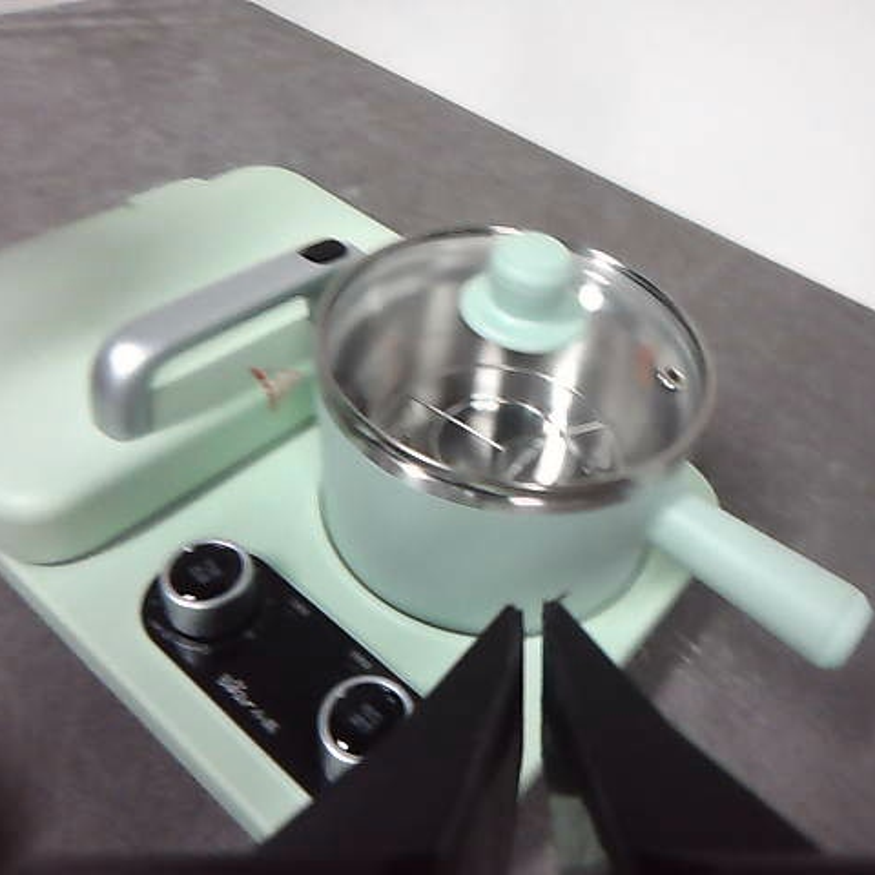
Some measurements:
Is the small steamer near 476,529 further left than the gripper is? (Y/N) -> Y
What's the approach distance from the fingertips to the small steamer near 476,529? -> 14.9 centimeters
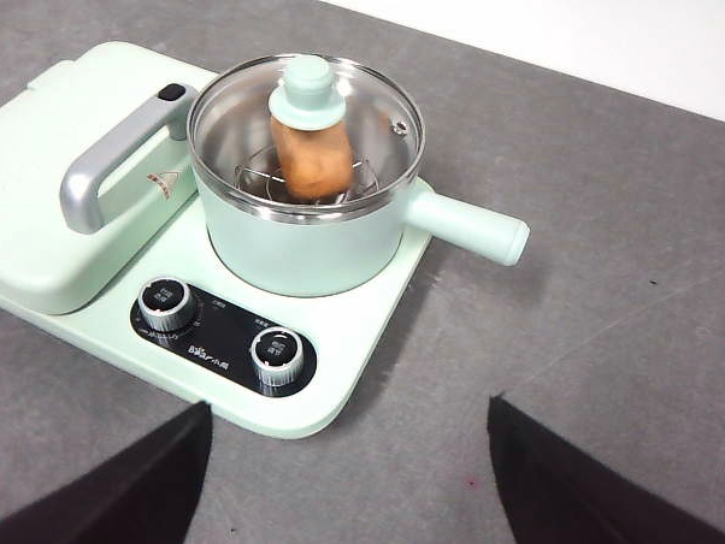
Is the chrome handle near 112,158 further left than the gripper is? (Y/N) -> Y
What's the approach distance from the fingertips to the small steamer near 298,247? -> 22.4 centimeters
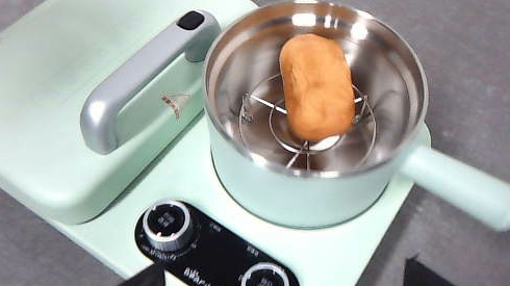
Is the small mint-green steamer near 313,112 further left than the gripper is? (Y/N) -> N
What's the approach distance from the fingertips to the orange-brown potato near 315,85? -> 22.1 centimeters
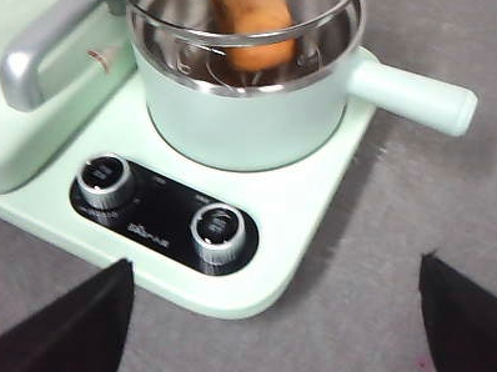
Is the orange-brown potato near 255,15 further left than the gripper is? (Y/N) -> Y
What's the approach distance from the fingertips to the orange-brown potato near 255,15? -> 26.5 centimeters
